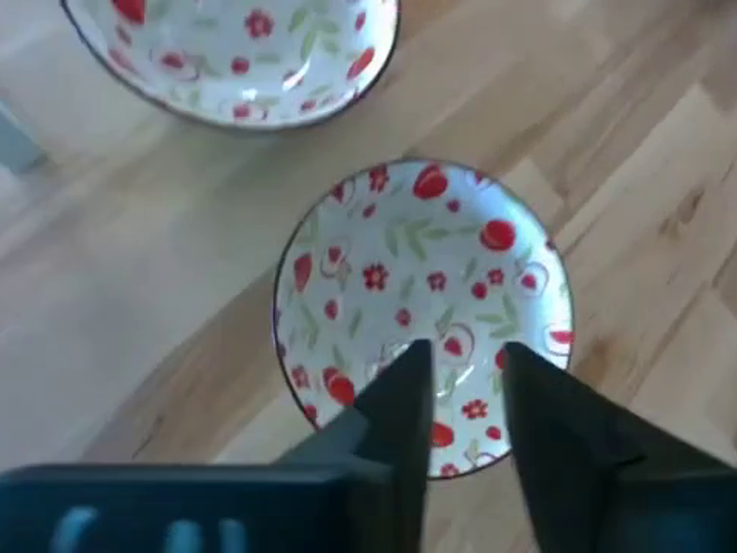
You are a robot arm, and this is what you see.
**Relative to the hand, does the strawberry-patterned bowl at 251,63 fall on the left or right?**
left

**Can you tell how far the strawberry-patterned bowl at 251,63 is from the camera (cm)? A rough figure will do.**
23

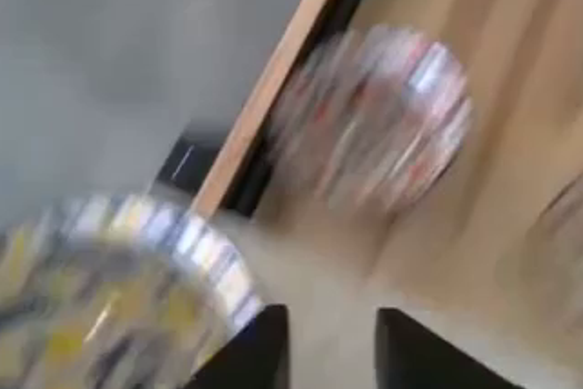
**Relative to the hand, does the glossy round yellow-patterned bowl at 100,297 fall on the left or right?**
left

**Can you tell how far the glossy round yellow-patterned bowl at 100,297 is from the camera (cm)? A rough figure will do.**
22

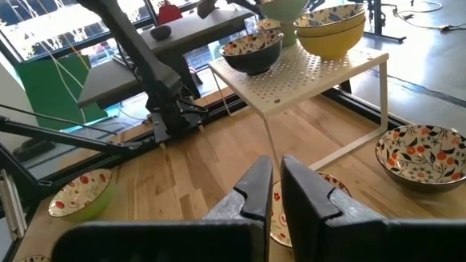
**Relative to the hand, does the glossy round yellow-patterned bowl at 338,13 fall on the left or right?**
right

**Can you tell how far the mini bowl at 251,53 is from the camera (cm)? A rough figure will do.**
43

